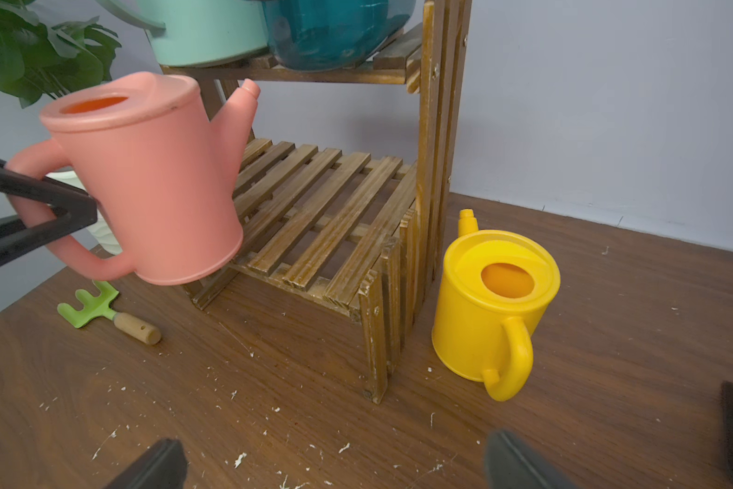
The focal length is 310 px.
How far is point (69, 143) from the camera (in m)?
0.186
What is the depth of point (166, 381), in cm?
39.3
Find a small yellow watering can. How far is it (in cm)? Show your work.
Pixel: (500, 284)
Edge pixels: (465, 377), (514, 234)
Size in pixels = √((514 - 465)² + (377 - 234)²) = 151 px
True size ≈ 14.3 cm
Distance = focal length · true size / size in pixels = 310 · 14.3 / 151 = 29.4 cm
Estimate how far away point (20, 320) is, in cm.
52.7
